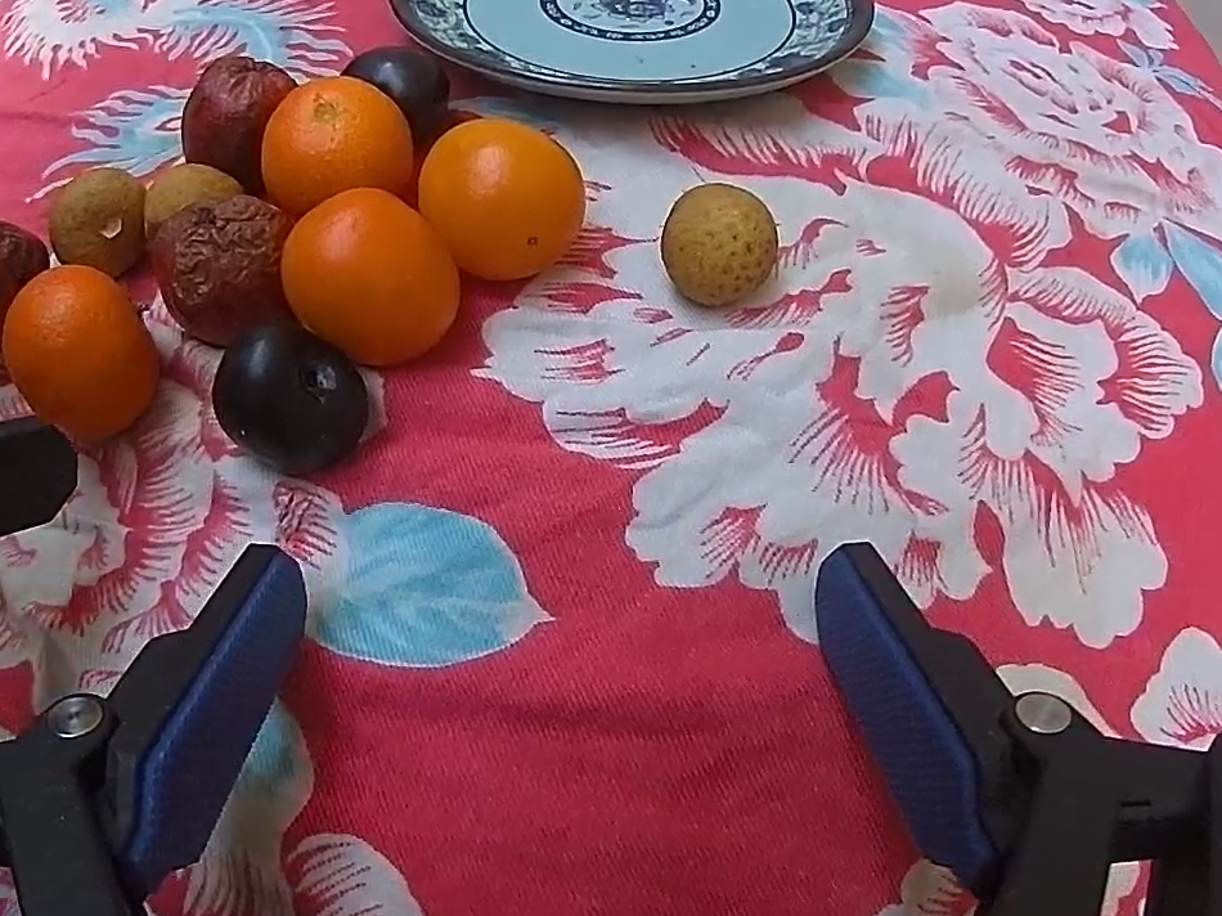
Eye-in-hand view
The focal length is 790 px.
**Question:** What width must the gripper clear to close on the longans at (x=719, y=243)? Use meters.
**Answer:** 0.024

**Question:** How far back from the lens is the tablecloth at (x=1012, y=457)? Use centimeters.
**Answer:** 13.5

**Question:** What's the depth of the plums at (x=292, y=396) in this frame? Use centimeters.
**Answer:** 12.8

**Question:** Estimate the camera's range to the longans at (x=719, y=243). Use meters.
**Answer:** 0.148

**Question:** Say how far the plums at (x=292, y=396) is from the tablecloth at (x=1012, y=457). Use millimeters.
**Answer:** 134

